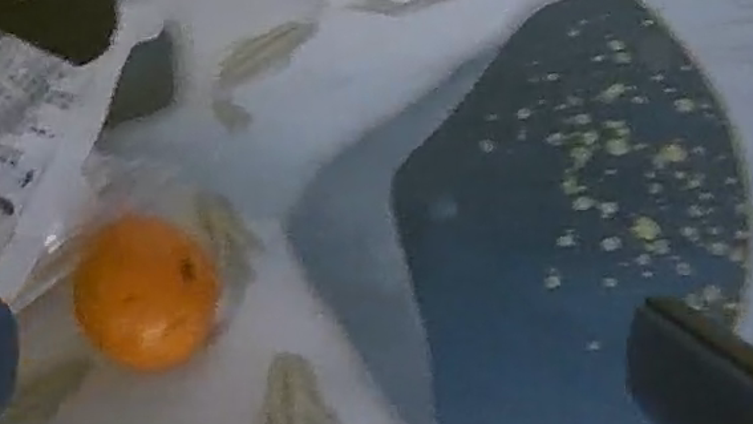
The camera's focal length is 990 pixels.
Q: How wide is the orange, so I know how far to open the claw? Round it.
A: 3 cm
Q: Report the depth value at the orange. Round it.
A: 22 cm
